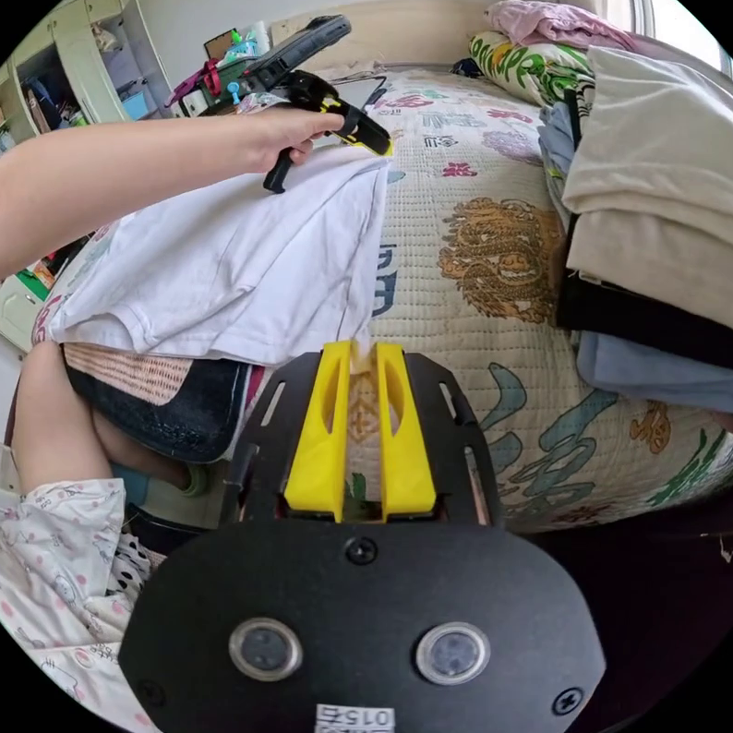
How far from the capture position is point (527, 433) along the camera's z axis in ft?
0.538

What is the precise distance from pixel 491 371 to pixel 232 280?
0.233m

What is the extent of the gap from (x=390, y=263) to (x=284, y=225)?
0.388 feet

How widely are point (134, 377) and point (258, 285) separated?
0.183m

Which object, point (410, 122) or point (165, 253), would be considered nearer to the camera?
point (165, 253)

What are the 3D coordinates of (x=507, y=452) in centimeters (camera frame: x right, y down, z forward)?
(10.1, 6.3, 16.6)

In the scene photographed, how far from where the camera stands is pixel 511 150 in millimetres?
312

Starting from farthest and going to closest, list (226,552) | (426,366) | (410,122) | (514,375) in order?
1. (410,122)
2. (514,375)
3. (426,366)
4. (226,552)

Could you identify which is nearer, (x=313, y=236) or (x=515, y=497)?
(x=515, y=497)

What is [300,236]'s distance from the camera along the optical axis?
24.6cm

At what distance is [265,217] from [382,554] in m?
0.306

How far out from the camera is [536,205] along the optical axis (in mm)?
240

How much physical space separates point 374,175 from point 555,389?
329 millimetres

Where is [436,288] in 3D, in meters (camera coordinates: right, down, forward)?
(0.060, -0.066, 0.213)

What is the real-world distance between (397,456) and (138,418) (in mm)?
281

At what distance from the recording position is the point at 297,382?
3.73 inches

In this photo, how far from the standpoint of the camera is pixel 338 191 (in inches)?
11.07

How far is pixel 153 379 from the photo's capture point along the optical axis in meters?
0.211

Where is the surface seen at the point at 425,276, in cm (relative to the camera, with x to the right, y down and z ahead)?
(5.2, -7.9, 21.8)

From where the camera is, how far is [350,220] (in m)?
0.258

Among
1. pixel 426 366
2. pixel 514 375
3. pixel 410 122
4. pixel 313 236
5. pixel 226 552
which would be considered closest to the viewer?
pixel 226 552

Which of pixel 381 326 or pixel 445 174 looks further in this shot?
pixel 445 174

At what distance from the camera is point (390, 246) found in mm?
236
